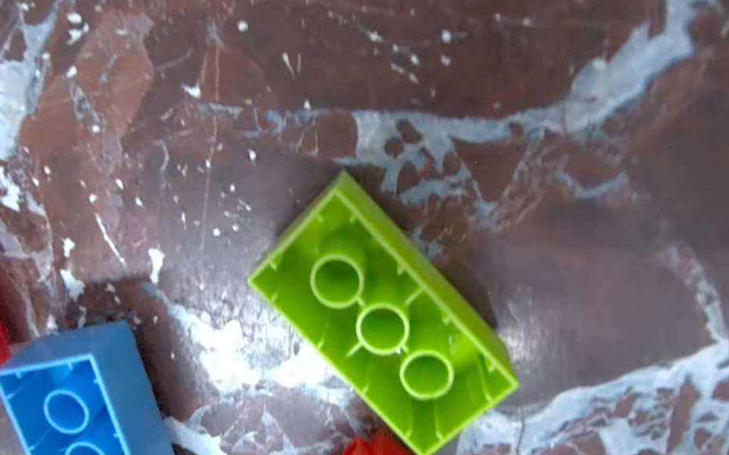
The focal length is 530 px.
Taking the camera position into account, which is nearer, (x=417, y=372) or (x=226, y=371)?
(x=417, y=372)

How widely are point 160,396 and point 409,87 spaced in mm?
117

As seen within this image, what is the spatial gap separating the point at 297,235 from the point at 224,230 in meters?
0.035

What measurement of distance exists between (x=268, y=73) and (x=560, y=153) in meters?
0.078

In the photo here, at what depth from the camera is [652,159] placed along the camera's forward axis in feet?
0.451

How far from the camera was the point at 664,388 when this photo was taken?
0.510 feet

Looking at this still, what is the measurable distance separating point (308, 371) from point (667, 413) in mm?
104

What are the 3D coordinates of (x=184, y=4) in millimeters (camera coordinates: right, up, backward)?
(-47, 54, -133)

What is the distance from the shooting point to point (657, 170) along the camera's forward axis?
13.8 cm

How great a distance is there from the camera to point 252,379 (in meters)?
0.163

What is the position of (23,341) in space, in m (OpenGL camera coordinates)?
(-0.109, -0.034, -0.165)

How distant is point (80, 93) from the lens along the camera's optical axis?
142 mm

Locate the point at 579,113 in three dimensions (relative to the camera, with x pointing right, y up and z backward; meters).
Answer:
(0.053, 0.027, -0.135)

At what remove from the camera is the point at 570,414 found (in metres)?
0.160

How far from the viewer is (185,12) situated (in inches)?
5.27

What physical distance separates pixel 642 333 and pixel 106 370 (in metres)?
0.146

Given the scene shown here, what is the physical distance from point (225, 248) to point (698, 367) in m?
0.136

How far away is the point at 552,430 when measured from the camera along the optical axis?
0.162 metres

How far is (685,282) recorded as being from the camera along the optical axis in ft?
0.480

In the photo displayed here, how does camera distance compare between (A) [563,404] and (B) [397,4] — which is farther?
(A) [563,404]

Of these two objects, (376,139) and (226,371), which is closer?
(376,139)
